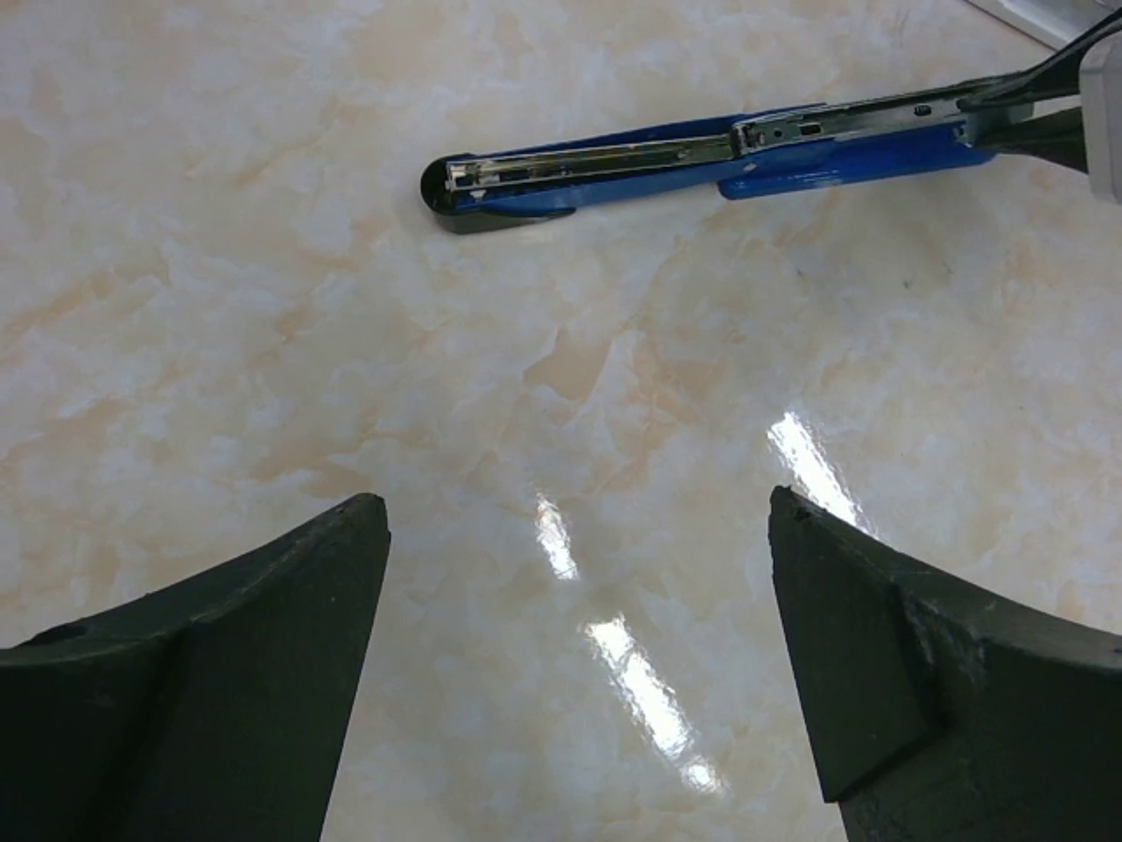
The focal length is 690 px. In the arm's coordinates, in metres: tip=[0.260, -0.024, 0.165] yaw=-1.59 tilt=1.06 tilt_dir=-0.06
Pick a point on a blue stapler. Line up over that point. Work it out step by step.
Blue stapler: pixel (809, 148)
Spot straight below the gripper: (555, 532)
Gap right in the image ≈ 0.114 m
Gap up in the image ≈ 0.169 m
Image right, in the arm's axes = (cos(yaw), sin(yaw)) = (cos(-1.59), sin(-1.59)) = (-0.019, -1.000)
Image up, in the arm's axes = (-sin(yaw), cos(yaw)) = (1.000, -0.019)
Move = gap right · image right + gap up · image up = 0.114 · (-0.019, -1.000) + 0.169 · (1.000, -0.019) = (0.167, -0.117) m
New position = tip + move = (0.260, -0.024) + (0.167, -0.117) = (0.427, -0.141) m
Length of the move = √(0.167² + (-0.117)²) = 0.204 m
Lined up to begin with (within 0.02 m)? 0.204 ≥ 0.02, so no
